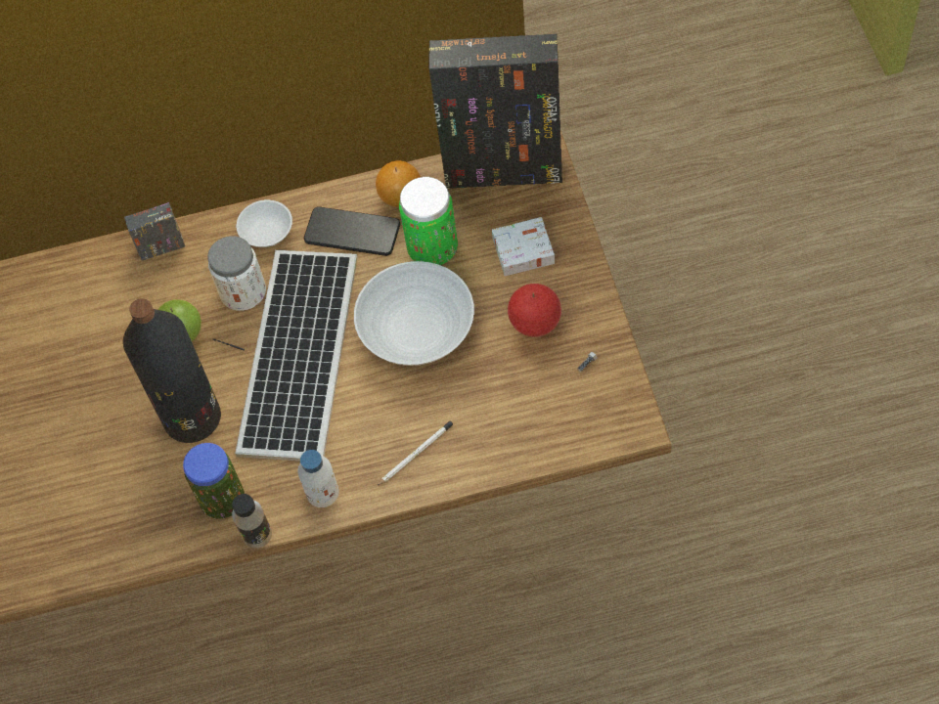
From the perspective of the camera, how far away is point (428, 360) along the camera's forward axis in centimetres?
236.4

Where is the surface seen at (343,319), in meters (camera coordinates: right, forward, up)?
(-0.192, 2.451, 0.050)

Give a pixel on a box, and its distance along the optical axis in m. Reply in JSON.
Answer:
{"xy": [497, 110], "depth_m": 2.404}

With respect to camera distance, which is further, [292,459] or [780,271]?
[780,271]

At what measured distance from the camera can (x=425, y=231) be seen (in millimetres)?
2412

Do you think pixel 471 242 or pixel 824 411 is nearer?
pixel 471 242

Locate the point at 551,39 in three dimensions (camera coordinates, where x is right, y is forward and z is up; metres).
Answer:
(0.119, 2.332, 0.454)

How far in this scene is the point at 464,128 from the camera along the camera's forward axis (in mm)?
2442

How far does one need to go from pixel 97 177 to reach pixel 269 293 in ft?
1.866

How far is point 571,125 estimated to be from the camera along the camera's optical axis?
11.868 ft

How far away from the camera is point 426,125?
2.971m

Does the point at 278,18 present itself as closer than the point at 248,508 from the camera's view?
No

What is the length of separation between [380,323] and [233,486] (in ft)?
1.181

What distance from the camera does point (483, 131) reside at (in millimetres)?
2449

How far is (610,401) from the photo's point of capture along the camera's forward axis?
2.363 m

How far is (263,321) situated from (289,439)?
21.1 cm

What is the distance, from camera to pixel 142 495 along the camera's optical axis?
2.340 meters

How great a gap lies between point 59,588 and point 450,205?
0.795m
